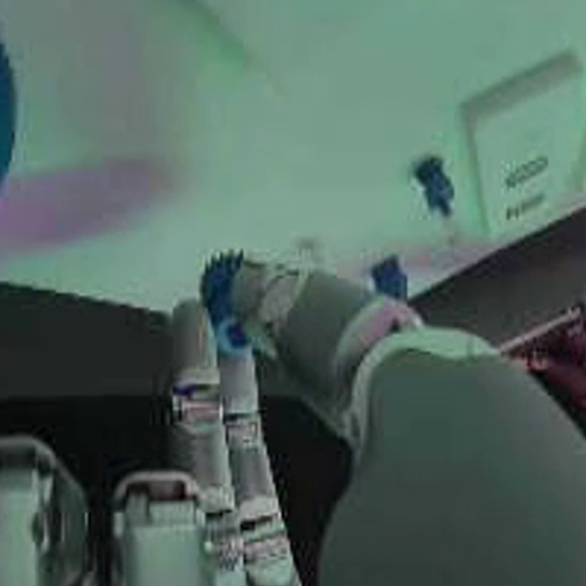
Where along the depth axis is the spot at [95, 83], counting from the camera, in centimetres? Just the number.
10.1

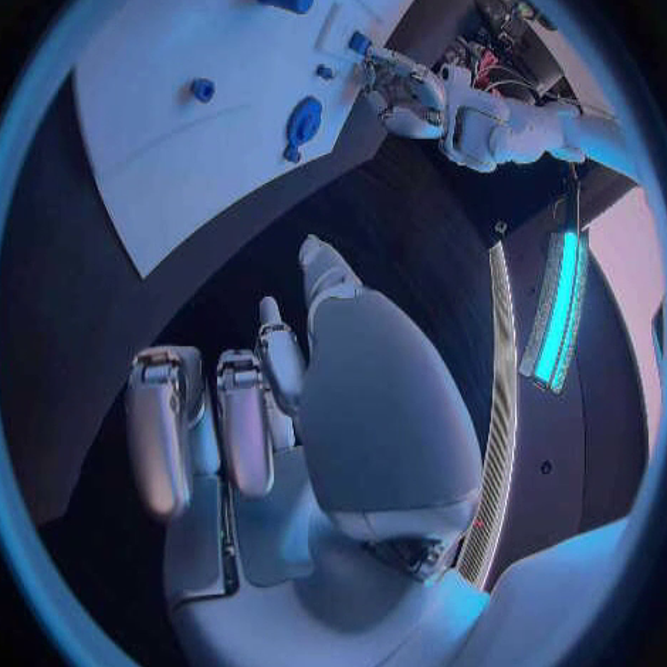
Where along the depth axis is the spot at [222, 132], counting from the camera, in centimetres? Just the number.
11.9

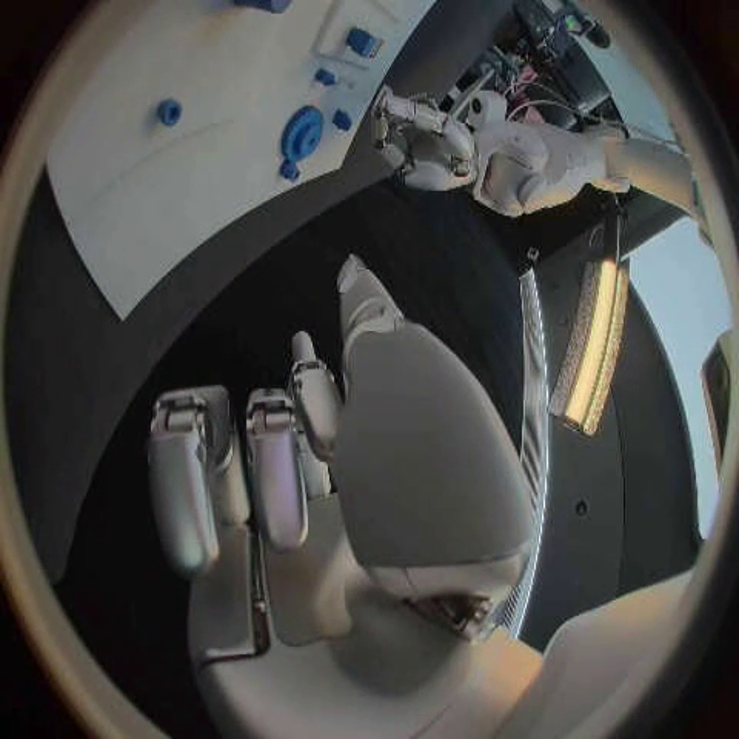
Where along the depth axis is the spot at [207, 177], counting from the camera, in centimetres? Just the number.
12.4

